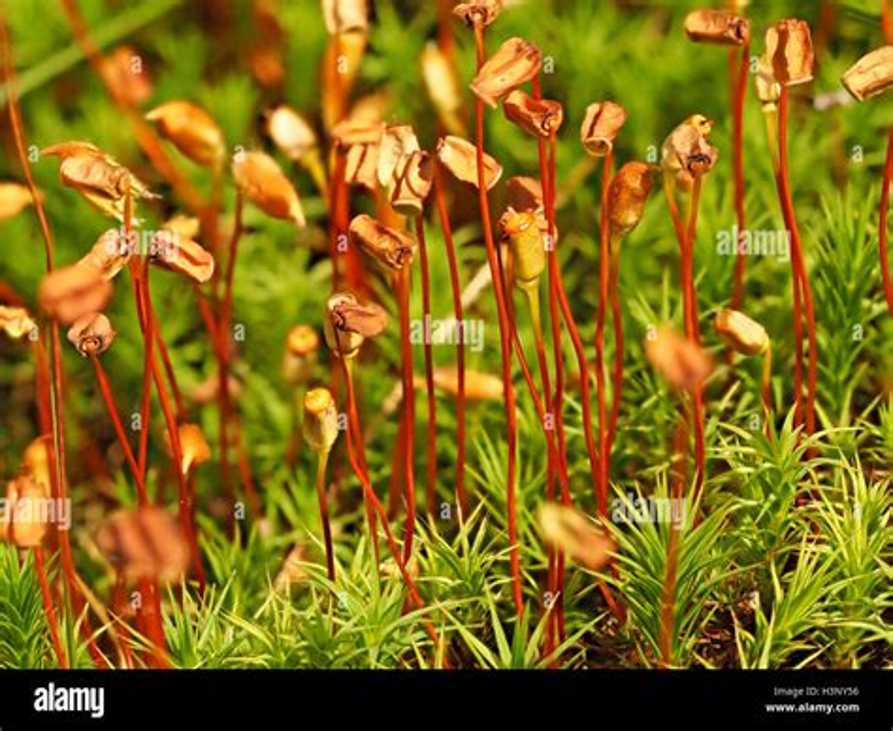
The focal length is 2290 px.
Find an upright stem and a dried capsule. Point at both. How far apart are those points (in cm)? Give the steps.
Upright stem: at (503, 347), depth ≈ 14.6 cm
Dried capsule: at (98, 178), depth ≈ 14.2 cm
Offset across the image ≈ 2.7 cm
Depth offset = 14.6 − 14.2 = 0.4 cm
Total distance = √(offset across the image² + depth offset²) = √(2.7² + 0.4²) = 2.7 cm
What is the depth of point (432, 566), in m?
0.150
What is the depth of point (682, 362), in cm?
15.1
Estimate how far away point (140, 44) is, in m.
0.191
